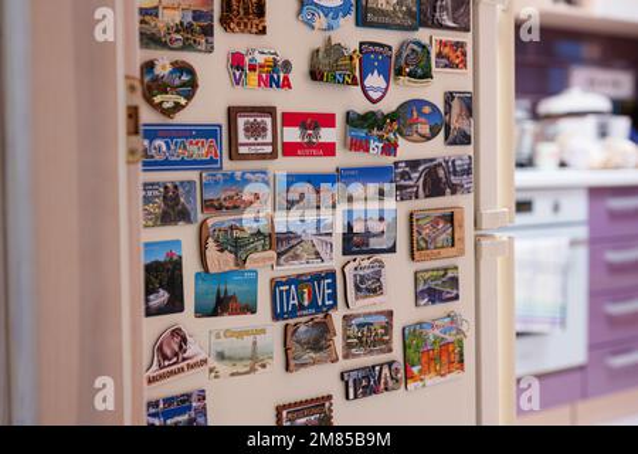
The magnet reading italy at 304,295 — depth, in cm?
133.3 cm.

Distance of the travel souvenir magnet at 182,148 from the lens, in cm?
125.1 cm.

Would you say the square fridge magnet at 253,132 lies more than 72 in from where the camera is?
No.

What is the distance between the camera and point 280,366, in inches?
52.2 in.

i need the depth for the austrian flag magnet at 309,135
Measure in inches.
52.3 in.

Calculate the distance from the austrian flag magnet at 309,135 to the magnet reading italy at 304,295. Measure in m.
0.186 m.

